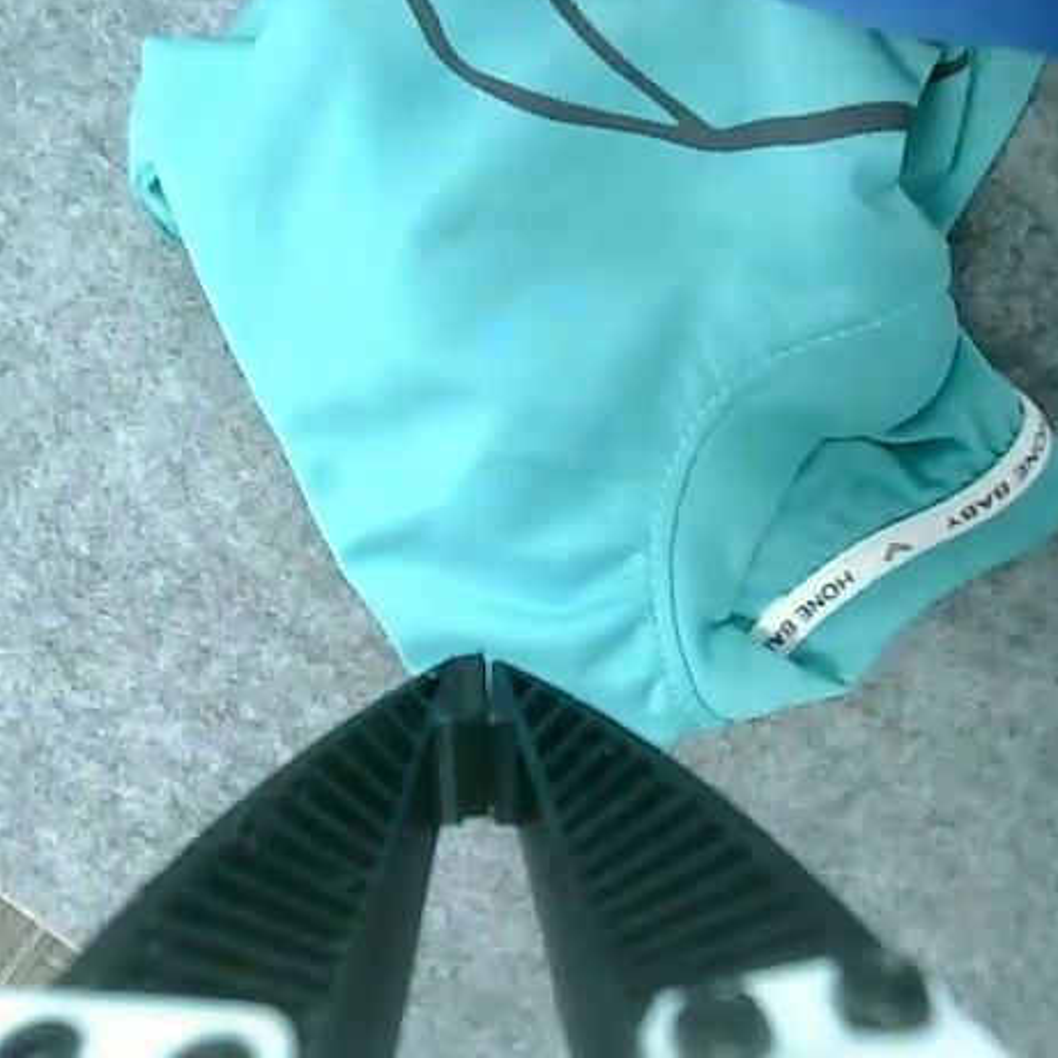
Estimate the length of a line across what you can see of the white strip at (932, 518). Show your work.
Physical size: about 6.6 cm
Edges: (775, 650), (1047, 423)
Size in pixels = sqrt((1047 - 775)^2 + (650 - 423)^2) = 354 px
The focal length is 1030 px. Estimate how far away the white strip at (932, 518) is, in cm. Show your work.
Depth = focal length * physical size / size in pixels = 1030 * 6.6 / 354 = 19.2 cm
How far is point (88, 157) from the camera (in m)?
0.216
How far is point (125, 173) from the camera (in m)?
0.217
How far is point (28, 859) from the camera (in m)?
0.248
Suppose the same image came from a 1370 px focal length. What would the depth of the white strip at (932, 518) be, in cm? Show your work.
Depth = focal length * physical size / size in pixels = 1370 * 6.6 / 354 = 25.5 cm
